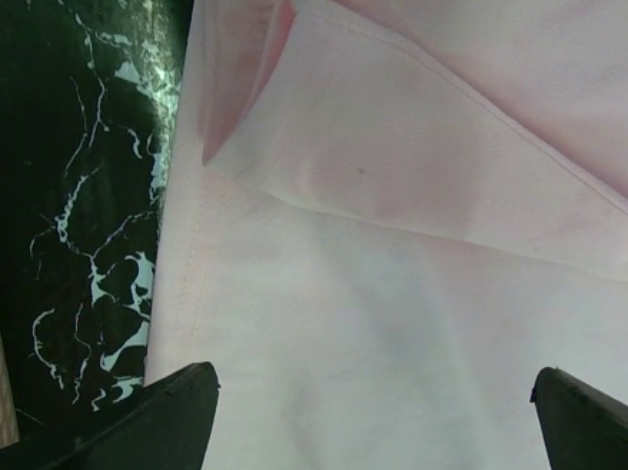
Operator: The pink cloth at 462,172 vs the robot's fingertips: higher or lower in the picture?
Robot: higher
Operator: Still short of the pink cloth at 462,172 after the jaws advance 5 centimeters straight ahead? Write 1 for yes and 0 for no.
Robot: 1
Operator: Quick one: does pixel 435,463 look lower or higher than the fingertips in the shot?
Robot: lower
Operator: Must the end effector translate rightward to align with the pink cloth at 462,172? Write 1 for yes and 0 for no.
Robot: 1
